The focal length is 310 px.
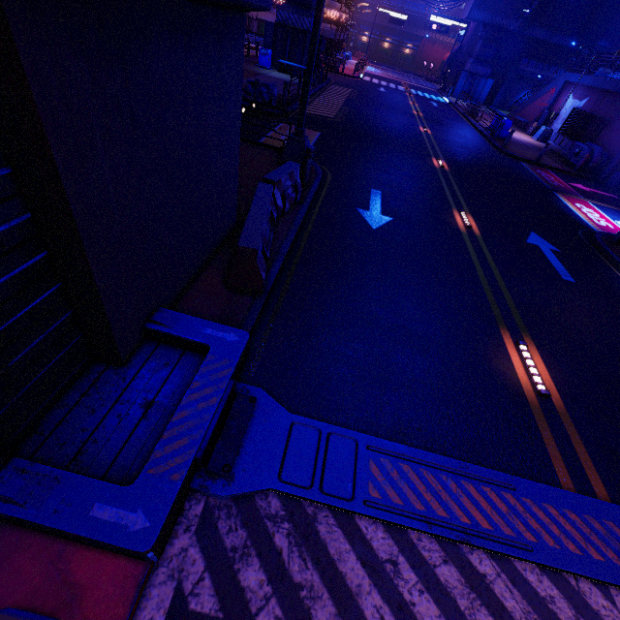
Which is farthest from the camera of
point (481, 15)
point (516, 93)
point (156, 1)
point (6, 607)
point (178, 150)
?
point (516, 93)

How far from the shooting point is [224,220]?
231 inches

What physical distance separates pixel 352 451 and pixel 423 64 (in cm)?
9198

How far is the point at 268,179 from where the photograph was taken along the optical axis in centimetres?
664

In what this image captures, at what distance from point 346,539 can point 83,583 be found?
90.0 inches

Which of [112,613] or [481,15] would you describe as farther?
[481,15]

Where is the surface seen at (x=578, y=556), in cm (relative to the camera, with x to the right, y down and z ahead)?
(297, 272, 342)

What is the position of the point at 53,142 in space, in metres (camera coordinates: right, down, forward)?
(-1.76, -1.15, 2.13)

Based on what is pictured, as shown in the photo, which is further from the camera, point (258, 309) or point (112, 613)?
point (258, 309)

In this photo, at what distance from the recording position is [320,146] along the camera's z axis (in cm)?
1283

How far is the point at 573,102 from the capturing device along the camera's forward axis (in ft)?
80.2

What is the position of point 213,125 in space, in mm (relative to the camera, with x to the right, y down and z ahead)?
(-1360, -2604, 4375)

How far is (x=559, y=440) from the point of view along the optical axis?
4.59m

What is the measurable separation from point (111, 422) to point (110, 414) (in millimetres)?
108

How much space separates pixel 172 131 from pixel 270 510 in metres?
4.22

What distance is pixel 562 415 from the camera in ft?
16.3

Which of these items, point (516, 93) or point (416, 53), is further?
point (416, 53)

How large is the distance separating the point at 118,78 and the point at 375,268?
17.9 ft

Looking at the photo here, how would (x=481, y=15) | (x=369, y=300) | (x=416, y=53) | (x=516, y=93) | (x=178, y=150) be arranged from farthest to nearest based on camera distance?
(x=416, y=53)
(x=516, y=93)
(x=481, y=15)
(x=369, y=300)
(x=178, y=150)

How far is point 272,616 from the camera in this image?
2652 mm

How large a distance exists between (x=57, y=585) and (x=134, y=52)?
4.36 m

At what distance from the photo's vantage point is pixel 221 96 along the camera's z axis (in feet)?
14.3

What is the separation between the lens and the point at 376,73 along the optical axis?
146 feet
